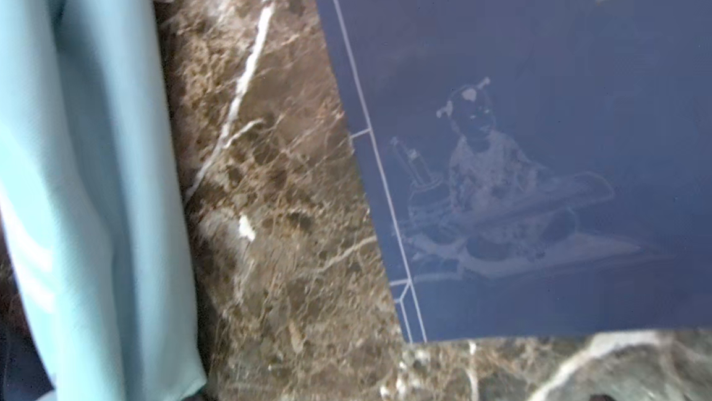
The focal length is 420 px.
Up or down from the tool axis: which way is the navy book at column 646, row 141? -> up
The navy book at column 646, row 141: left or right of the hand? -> right
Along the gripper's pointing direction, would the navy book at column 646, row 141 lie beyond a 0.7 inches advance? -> yes
